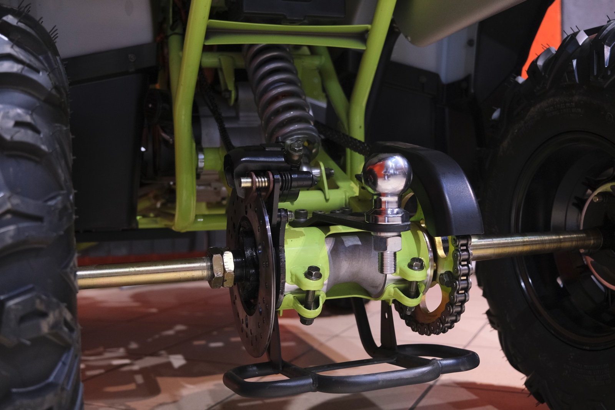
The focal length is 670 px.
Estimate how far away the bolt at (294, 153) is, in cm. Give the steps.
Endpoints: (294, 140), (294, 166)
Physical size ≈ 2.6 cm
Apparent size = 166 − 140 = 26 px
Distance = focal length × physical size / apparent size = 670 × 2.6 / 26 = 67.0 cm
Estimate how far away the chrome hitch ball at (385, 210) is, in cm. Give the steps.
Endpoints: (386, 153), (386, 273)
Physical size ≈ 12.2 cm
Apparent size = 273 − 153 = 120 px
Distance = focal length × physical size / apparent size = 670 × 12.2 / 120 = 68.1 cm
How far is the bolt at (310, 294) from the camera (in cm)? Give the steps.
Endpoints: (314, 265), (308, 325)
Physical size ≈ 6.0 cm
Apparent size = √((314 − 308)² + (325 − 265)²) = 60 px
Distance = focal length × physical size / apparent size = 670 × 6.0 / 60 = 67.0 cm
